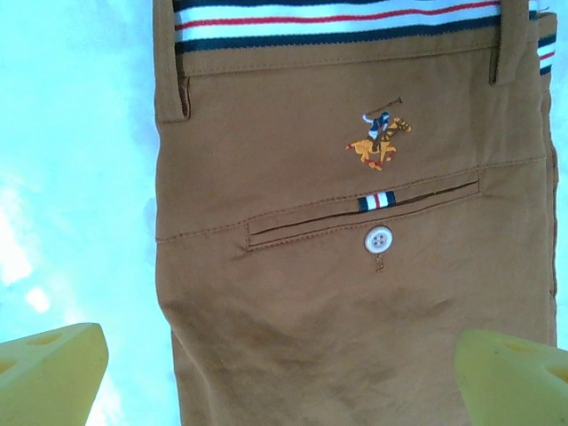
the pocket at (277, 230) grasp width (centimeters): 1.4
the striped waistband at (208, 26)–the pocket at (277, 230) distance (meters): 0.092
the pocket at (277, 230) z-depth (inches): 6.6
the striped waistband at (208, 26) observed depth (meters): 0.140
